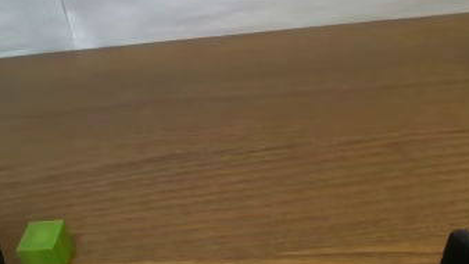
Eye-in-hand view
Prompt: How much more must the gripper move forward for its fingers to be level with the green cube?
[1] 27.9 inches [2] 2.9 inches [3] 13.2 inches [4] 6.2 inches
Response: 4

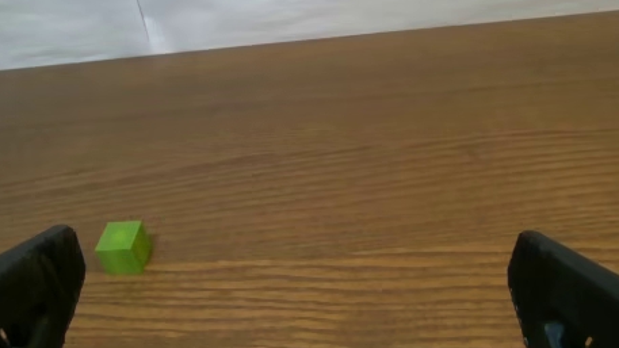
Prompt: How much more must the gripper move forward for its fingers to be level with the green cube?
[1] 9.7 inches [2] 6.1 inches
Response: 2

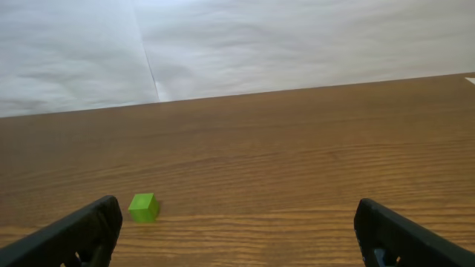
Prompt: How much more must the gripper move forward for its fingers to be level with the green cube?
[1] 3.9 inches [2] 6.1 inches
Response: 2

